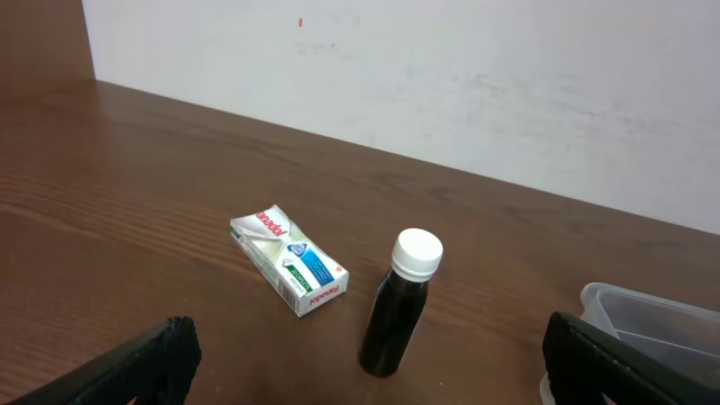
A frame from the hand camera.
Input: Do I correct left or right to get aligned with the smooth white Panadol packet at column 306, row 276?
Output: left
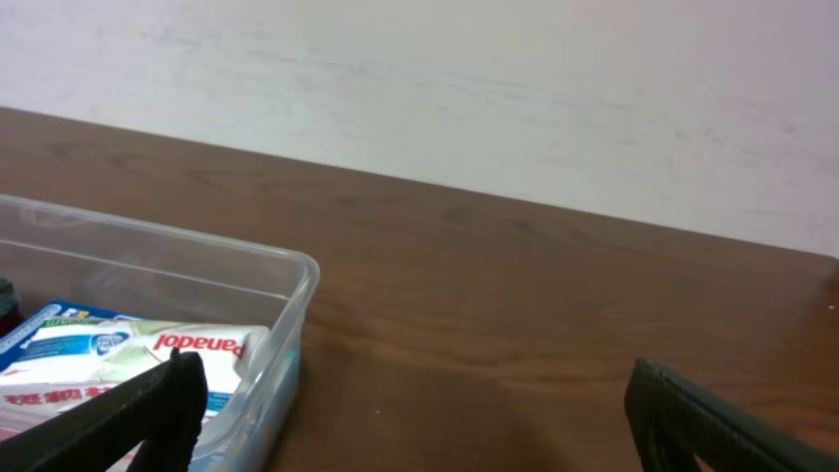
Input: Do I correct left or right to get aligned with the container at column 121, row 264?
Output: left
